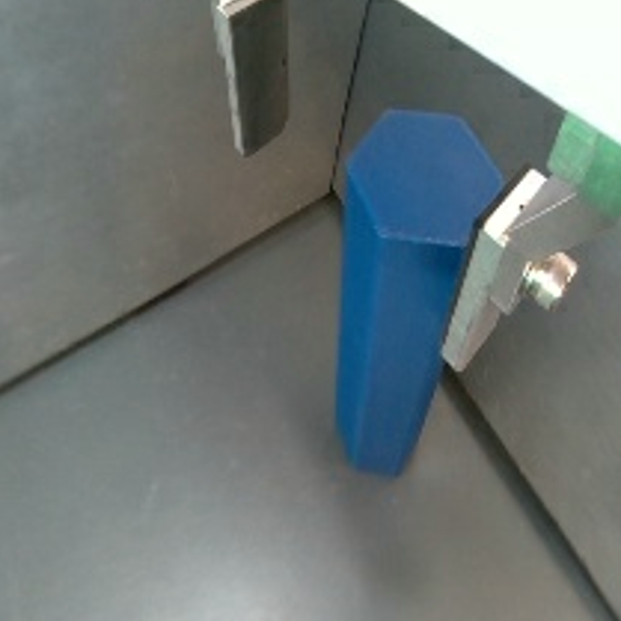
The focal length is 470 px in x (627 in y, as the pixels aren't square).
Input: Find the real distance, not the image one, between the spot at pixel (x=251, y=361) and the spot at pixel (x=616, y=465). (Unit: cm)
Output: About 20 cm.
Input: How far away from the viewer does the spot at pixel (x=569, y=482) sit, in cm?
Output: About 23 cm from the camera.
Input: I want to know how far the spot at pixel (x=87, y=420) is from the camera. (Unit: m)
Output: Close to 0.28 m.
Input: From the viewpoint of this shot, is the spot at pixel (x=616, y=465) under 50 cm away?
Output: Yes.
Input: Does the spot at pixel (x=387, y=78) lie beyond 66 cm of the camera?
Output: No.
